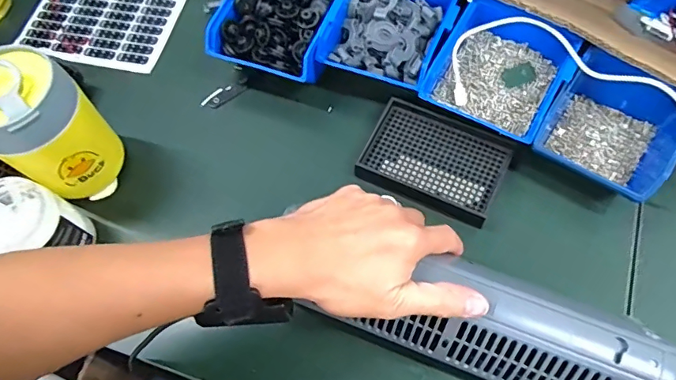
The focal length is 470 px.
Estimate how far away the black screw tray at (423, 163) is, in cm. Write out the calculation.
Endpoints: (371, 134), (498, 188)
True size ≈ 13.6 cm
Apparent size = √((498 − 371)² + (188 − 134)²) = 138 px
Distance from the camera = focal length × true size ÷ apparent size = 470 × 13.6 ÷ 138 = 46.3 cm
